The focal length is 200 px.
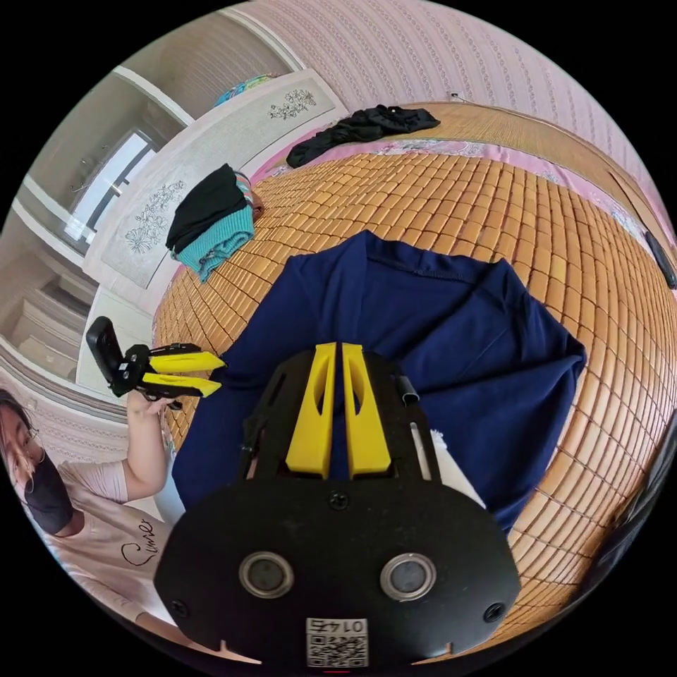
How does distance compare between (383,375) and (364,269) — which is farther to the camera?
(364,269)

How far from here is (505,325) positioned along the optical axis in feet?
0.455

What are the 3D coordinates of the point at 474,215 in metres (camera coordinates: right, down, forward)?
(0.181, -0.169, 0.194)

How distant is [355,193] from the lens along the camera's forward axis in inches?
12.61

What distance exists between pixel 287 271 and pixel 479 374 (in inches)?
10.66

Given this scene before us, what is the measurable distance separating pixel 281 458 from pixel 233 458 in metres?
0.214

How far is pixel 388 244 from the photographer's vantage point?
0.229 m

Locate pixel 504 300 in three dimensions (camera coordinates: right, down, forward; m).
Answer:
(0.153, -0.039, 0.143)

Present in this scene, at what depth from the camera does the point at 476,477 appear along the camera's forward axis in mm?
110

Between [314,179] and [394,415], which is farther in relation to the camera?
[314,179]

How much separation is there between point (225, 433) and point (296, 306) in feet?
0.638

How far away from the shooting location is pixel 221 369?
270 millimetres

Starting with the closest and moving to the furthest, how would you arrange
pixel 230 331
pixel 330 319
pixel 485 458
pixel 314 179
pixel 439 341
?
1. pixel 485 458
2. pixel 439 341
3. pixel 330 319
4. pixel 230 331
5. pixel 314 179

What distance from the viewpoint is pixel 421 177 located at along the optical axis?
26.5 centimetres

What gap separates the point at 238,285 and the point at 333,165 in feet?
1.444

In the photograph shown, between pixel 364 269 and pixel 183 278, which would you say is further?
pixel 183 278

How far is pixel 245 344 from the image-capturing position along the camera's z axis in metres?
0.262

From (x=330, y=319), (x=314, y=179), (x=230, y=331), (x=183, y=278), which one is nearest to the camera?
(x=330, y=319)

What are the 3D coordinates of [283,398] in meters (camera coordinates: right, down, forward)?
(-0.024, 0.023, 0.080)

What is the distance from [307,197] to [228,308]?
30.0 centimetres

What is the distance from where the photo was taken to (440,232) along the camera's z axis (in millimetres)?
209

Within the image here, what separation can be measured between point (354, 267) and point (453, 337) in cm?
14.0

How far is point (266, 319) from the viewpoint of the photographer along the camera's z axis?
0.265 meters
